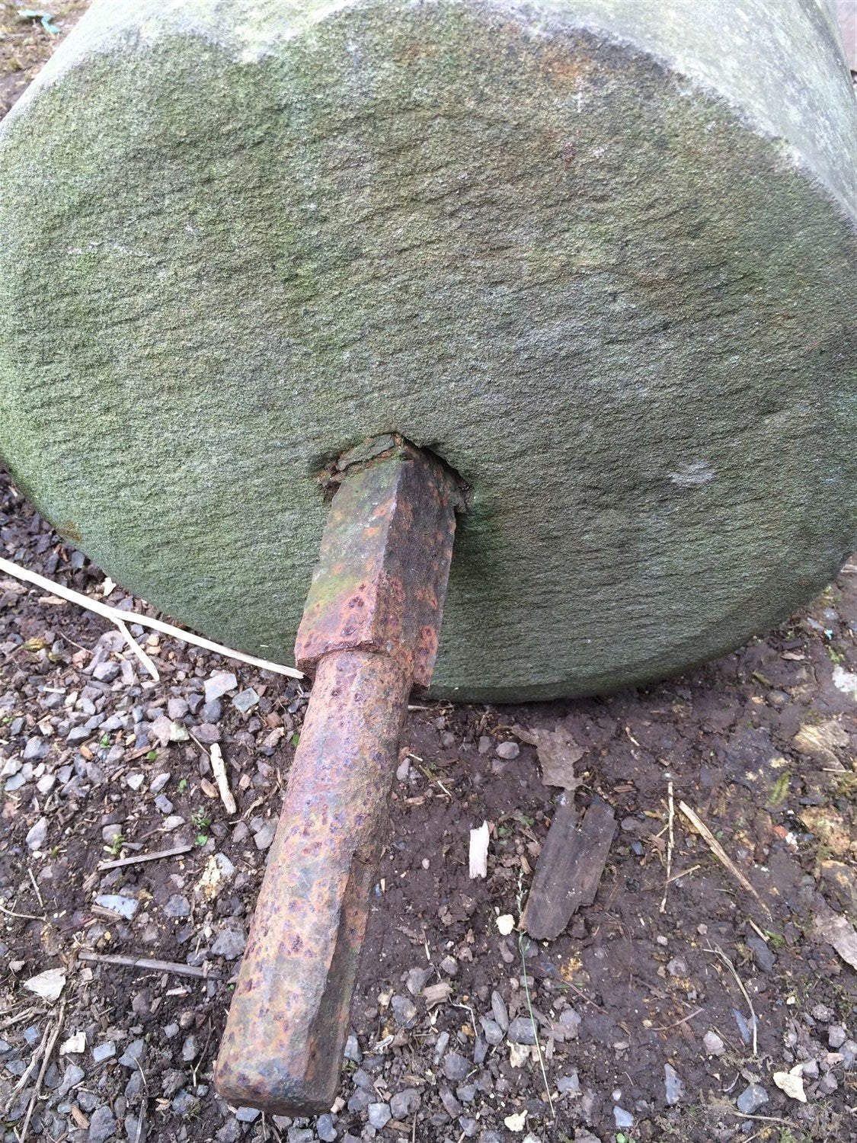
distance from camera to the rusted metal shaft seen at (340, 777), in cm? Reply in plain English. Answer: The distance from the camera to the rusted metal shaft seen at (340, 777) is 38.1 cm.
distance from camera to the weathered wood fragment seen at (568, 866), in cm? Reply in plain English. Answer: The distance from the camera to the weathered wood fragment seen at (568, 866) is 54.1 cm.
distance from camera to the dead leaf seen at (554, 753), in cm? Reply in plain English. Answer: The distance from the camera to the dead leaf seen at (554, 753) is 58.4 cm.
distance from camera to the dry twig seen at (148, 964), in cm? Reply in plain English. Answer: The distance from the camera to the dry twig seen at (148, 964) is 51.0 cm.
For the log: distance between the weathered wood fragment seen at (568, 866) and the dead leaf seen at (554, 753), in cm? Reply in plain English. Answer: The 3D distance between the weathered wood fragment seen at (568, 866) and the dead leaf seen at (554, 753) comes to 6.4 cm.
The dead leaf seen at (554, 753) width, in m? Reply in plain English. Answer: The breadth of the dead leaf seen at (554, 753) is about 0.021 m.
